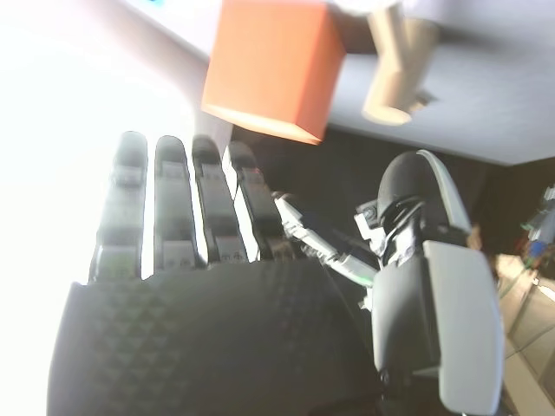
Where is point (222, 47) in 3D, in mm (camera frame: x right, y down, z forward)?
(-52, -163, 251)

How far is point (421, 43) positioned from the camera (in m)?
0.209

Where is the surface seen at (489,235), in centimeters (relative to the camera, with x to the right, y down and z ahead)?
(88.1, 5.0, 112.2)

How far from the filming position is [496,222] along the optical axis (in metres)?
1.105

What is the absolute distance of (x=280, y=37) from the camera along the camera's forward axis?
232 mm

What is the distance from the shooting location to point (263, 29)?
0.778ft

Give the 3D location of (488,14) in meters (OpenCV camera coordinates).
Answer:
(0.141, -0.140, 0.172)

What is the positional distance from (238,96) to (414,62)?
0.150 meters

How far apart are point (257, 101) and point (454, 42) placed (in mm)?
172

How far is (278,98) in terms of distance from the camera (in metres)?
0.238

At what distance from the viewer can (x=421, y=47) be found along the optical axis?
20.9cm

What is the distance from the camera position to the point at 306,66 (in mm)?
226

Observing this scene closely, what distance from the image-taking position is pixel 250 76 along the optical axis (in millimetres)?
244

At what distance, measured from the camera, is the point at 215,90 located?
0.257 meters

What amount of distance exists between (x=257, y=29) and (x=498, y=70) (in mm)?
220

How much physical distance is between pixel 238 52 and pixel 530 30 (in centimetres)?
22.1
